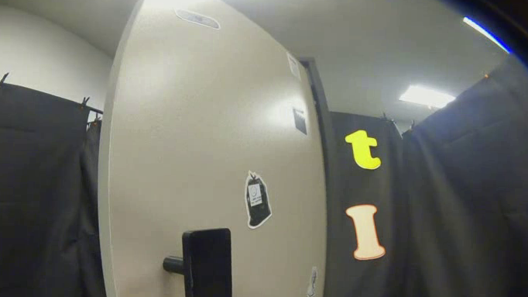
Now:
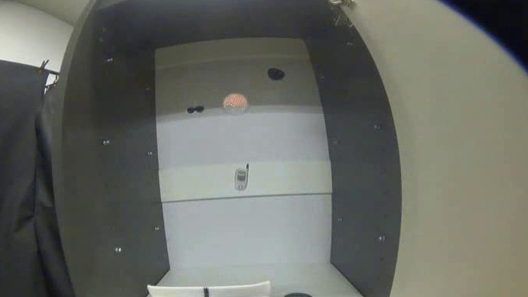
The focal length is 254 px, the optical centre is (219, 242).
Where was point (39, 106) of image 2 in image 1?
[83, 143]
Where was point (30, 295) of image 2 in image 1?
out of view
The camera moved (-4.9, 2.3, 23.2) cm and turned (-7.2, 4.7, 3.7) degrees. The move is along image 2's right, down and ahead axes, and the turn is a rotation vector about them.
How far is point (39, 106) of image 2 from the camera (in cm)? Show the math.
Same point in image 1: (83, 143)
Lens distortion: too large to triangulate
Depth by eye ≈ 77.5 cm
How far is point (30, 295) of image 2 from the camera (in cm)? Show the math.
Same point in image 1: out of view, so can't triangulate
Depth by eye ≈ 73.2 cm
